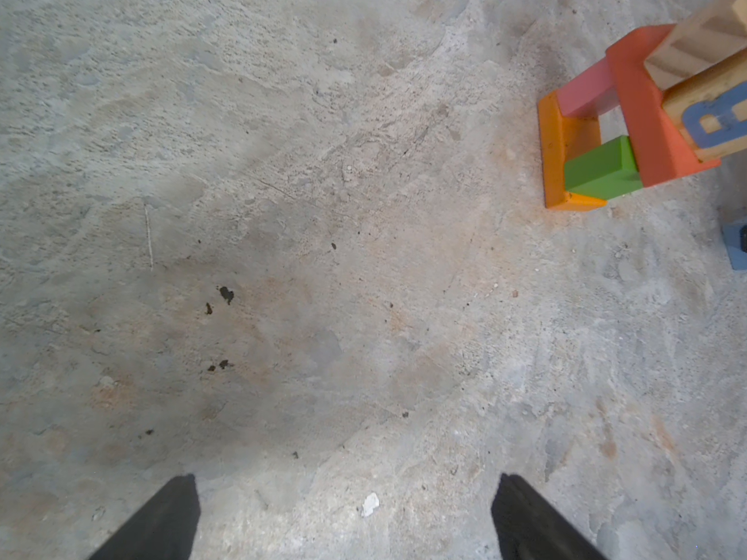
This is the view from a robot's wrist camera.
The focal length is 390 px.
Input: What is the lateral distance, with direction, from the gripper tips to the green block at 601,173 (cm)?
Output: Right: 12.0 centimeters
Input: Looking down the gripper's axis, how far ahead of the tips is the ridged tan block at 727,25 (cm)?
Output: 9.1 centimeters
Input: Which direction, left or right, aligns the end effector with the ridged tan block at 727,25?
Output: Right
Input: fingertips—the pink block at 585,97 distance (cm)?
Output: 20.0 centimeters
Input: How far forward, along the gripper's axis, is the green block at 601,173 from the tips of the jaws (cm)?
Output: 11.7 centimeters
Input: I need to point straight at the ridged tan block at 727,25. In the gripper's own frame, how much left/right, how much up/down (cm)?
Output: Right: 13.2 centimeters, up: 9.9 centimeters
